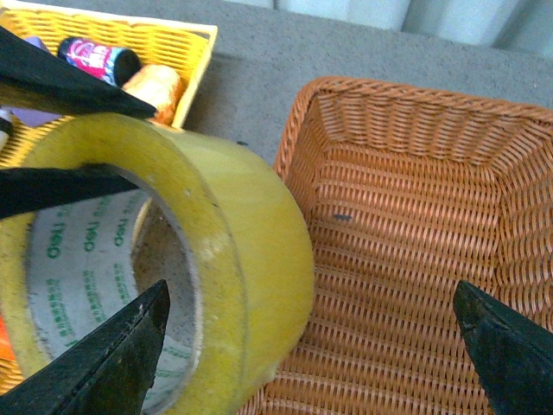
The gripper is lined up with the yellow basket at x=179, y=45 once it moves 11.5 cm left and 4.0 cm up.
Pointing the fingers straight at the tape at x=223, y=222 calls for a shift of 2.2 cm left and 2.2 cm up.
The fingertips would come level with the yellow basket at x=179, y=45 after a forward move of 33.5 cm.
